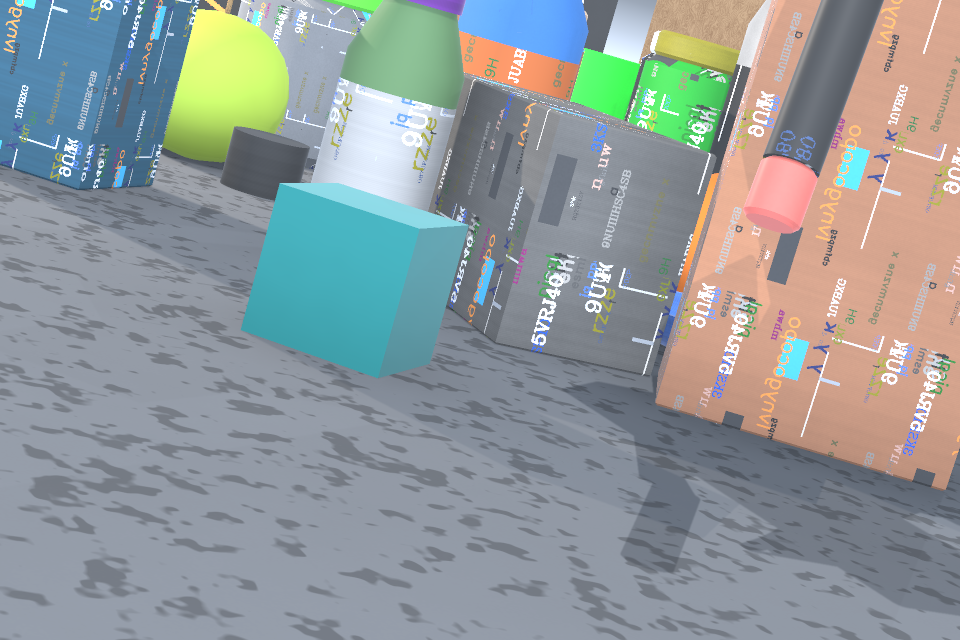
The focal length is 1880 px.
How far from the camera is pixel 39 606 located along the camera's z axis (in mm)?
292

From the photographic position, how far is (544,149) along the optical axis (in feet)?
2.06

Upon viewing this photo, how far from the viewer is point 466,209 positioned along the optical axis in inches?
26.94

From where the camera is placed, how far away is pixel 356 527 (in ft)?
1.25

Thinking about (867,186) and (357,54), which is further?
(357,54)

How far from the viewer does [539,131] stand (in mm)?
636

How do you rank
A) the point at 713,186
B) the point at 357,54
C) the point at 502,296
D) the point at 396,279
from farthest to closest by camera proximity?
1. the point at 713,186
2. the point at 357,54
3. the point at 502,296
4. the point at 396,279

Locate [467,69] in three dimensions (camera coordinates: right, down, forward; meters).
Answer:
(-0.006, -0.112, 0.845)

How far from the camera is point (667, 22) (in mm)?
2463

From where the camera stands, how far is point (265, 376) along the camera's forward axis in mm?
491

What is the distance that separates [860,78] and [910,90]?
1.6cm

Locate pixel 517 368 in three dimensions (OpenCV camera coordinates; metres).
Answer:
(0.012, 0.016, 0.603)

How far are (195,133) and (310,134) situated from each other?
129mm

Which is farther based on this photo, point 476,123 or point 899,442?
point 476,123

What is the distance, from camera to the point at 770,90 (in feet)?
1.94

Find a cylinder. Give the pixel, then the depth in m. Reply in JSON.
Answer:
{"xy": [262, 162], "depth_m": 0.830}

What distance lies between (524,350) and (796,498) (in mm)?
139

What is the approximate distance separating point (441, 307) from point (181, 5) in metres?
0.24
